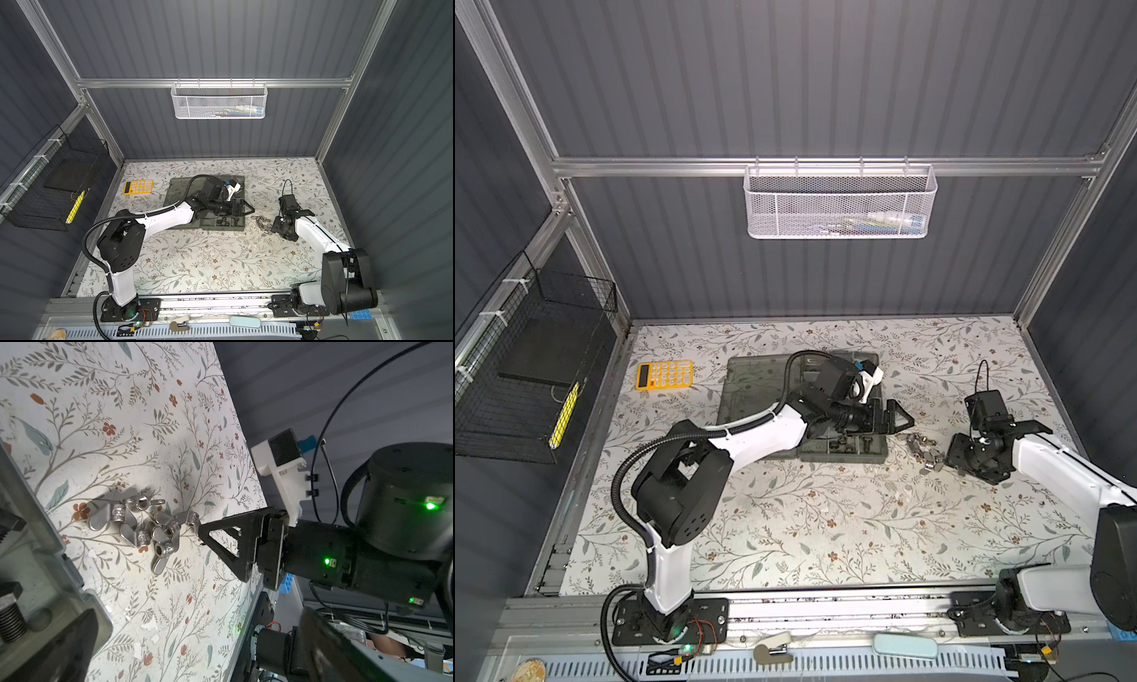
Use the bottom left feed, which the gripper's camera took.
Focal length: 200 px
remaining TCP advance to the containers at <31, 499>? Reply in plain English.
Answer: The along-axis distance from the fingertips to the containers at <31, 499> works out to 5 centimetres.
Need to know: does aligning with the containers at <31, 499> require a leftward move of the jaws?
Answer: yes
